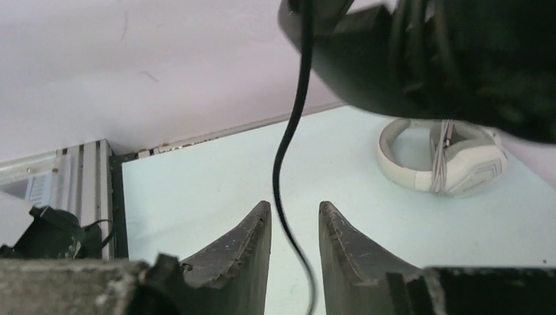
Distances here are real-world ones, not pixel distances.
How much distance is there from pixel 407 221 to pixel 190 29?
490 mm

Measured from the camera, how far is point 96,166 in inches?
24.20

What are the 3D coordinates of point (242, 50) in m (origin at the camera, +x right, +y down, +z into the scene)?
(-0.067, -0.206, 0.637)

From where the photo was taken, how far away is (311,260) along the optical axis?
467 millimetres

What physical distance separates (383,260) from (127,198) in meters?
0.560

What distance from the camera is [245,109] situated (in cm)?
73.1

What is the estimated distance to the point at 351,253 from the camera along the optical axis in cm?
8.3

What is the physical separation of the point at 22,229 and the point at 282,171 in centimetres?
37.2

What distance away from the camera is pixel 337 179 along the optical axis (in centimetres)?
57.4

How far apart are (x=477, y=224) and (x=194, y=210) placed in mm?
457

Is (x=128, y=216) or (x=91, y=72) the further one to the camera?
(x=91, y=72)

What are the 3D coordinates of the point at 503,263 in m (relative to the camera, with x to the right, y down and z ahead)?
(0.329, 0.155, 0.449)

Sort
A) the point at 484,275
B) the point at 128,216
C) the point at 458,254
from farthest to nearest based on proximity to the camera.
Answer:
the point at 128,216
the point at 458,254
the point at 484,275

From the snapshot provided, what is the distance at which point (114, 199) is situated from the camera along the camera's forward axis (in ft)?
1.847

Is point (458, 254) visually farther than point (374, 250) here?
Yes

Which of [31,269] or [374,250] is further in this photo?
[374,250]

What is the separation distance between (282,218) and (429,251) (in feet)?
0.742

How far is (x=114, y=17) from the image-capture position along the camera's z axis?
530mm

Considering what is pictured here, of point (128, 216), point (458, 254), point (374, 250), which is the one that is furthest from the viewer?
point (128, 216)

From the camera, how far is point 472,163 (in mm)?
477

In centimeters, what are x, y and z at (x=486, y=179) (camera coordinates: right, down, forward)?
(33.1, 3.5, 49.4)

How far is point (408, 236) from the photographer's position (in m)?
0.488

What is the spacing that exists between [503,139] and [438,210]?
0.246m
